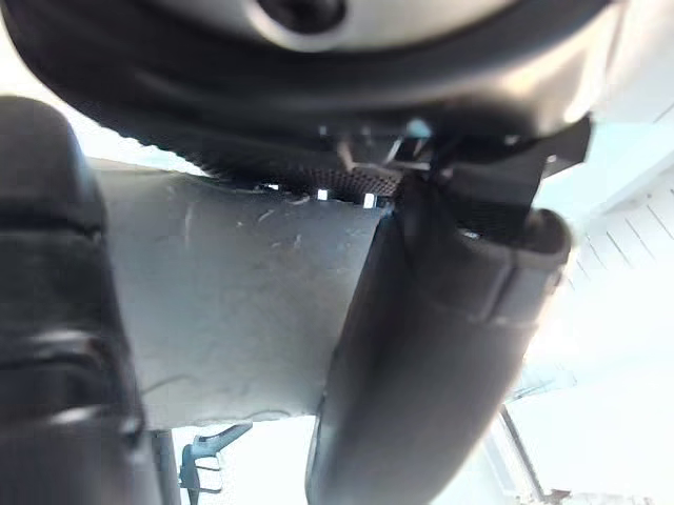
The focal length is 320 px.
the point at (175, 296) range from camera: 0.093 m.
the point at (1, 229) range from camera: 0.061 m.
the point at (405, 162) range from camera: 0.061 m.
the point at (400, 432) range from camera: 0.079 m.
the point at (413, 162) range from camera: 0.060 m.
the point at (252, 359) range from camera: 0.106 m.
